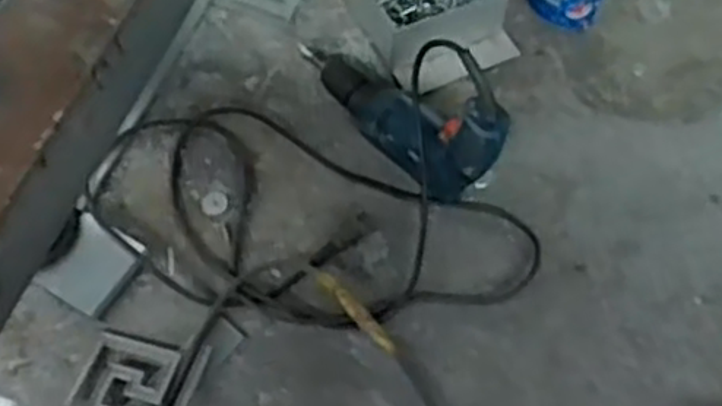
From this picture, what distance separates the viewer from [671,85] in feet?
3.854

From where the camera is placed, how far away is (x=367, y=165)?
41.46 inches

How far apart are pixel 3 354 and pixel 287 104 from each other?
407 millimetres

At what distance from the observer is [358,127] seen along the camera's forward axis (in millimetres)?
1061

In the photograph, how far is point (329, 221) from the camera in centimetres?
103.6

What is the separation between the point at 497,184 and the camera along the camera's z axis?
1077 mm

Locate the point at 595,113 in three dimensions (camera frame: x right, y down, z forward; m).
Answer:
(0.275, -0.105, 1.112)

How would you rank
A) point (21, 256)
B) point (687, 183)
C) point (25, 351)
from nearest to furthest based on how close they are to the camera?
point (21, 256), point (25, 351), point (687, 183)

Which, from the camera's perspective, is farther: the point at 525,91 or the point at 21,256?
the point at 525,91

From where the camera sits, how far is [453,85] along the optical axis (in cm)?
111.3

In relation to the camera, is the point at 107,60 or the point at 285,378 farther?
the point at 285,378

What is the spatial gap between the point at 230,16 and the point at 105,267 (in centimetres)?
35.9

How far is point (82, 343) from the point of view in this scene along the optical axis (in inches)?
38.11

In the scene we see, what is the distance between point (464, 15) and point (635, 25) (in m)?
0.221

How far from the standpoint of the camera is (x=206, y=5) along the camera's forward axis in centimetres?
117.9

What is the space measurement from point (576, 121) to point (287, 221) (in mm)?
360

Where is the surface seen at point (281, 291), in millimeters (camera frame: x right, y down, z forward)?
(-82, 91, 994)

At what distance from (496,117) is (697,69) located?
0.390m

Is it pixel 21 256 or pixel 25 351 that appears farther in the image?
pixel 25 351

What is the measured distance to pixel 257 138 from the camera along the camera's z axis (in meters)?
1.086

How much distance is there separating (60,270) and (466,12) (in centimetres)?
54.2

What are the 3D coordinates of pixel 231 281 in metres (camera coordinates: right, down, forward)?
(-0.135, 0.081, 1.005)

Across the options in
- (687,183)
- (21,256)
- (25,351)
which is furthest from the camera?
(687,183)
